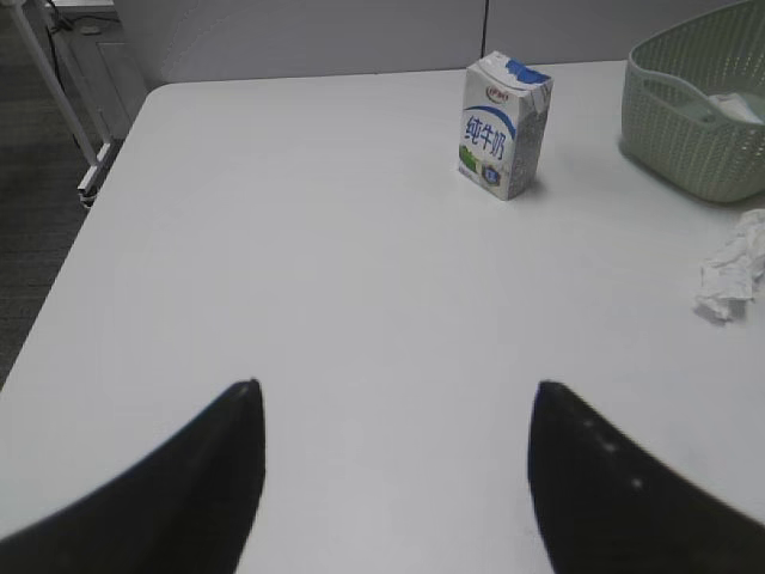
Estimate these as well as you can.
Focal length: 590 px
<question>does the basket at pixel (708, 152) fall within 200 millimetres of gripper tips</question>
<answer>No.</answer>
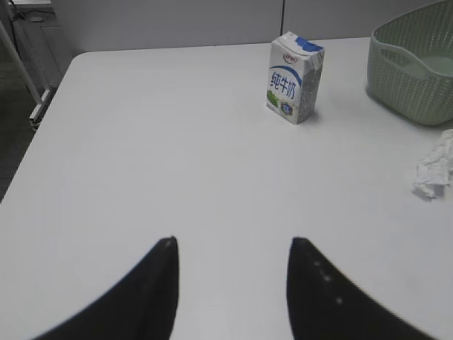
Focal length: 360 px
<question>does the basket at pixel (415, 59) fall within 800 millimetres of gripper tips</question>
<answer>Yes.</answer>
